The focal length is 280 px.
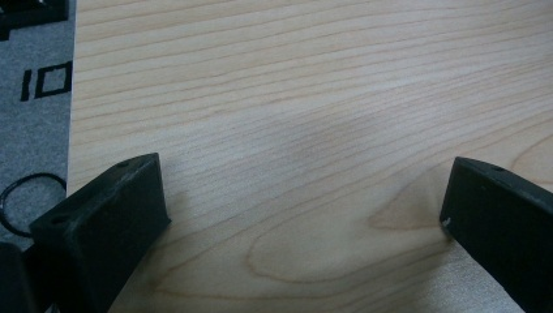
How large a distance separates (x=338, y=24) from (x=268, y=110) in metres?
0.06

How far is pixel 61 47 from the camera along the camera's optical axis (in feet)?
3.27

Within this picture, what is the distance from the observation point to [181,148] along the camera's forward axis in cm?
10.7

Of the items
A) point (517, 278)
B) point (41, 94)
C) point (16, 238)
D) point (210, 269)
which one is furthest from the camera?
point (41, 94)

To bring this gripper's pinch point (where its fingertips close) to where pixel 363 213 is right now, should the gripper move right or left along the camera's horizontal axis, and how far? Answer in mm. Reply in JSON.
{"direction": "right", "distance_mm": 20}

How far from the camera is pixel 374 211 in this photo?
98 millimetres

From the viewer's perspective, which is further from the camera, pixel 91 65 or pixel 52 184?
pixel 52 184

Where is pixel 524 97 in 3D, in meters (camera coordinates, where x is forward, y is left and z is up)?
(0.118, -0.104, 0.025)

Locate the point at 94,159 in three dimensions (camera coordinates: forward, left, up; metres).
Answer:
(0.105, 0.068, -0.001)

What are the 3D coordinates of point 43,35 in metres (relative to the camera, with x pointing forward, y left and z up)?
(1.017, 0.843, 0.438)

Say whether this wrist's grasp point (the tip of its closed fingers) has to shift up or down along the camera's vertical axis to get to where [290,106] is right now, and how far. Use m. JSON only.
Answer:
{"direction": "up", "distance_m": 0.028}

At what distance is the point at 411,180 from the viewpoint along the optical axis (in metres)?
0.10

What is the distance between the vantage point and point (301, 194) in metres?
0.10

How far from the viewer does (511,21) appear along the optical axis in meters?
0.14

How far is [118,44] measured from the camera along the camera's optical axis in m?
0.13

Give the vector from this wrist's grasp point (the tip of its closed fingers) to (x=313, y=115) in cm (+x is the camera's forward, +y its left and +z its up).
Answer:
(0.0, -0.5, 2.4)

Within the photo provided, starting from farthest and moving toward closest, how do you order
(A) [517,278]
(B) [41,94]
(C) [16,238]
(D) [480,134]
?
(B) [41,94], (C) [16,238], (D) [480,134], (A) [517,278]

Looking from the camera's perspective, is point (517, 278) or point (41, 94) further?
point (41, 94)

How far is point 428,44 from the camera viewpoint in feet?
0.42

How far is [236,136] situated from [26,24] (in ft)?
4.43

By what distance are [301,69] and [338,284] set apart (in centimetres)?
8.6

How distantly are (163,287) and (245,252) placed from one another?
1.07 inches

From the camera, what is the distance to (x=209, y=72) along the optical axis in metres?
0.12

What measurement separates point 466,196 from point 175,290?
0.292 feet

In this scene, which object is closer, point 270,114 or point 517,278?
point 517,278

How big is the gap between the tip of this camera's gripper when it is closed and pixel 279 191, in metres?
0.02

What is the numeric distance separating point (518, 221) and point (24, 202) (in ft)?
3.39
